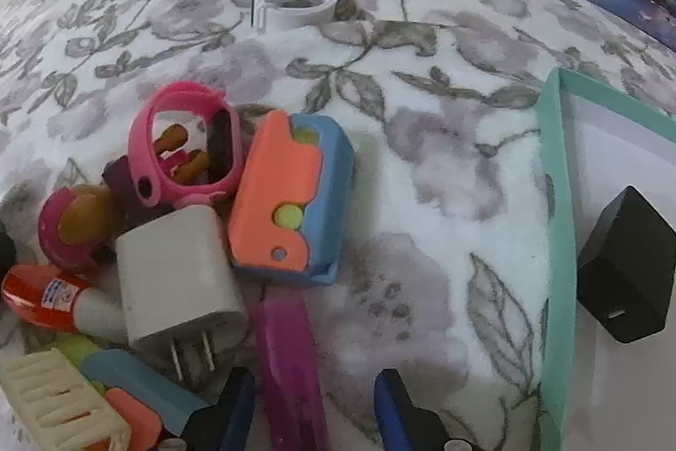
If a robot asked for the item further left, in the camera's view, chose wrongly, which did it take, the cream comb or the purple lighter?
the purple lighter

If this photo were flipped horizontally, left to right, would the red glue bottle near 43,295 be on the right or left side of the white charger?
right

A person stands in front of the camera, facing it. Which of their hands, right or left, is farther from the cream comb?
left

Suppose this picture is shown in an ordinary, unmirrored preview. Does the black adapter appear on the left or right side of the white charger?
right

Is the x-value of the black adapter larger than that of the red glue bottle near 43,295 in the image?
yes

